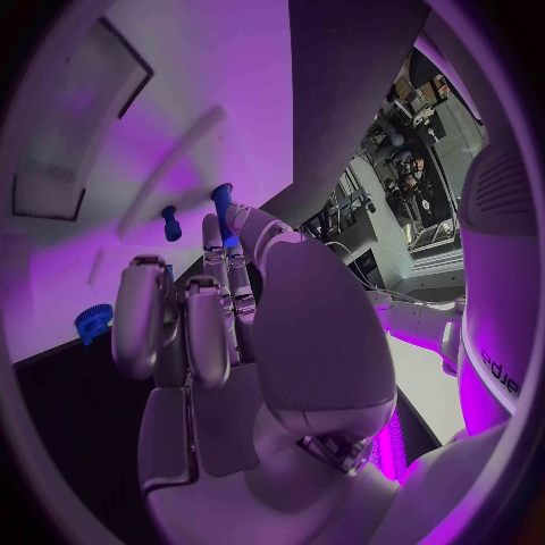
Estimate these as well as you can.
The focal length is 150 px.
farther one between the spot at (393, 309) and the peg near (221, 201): the spot at (393, 309)
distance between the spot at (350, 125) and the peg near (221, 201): 19.2 cm
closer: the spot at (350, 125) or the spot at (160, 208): the spot at (160, 208)
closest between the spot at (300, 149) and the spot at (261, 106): the spot at (261, 106)
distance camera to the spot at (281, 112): 9.5 cm
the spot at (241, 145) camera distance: 10.3 cm
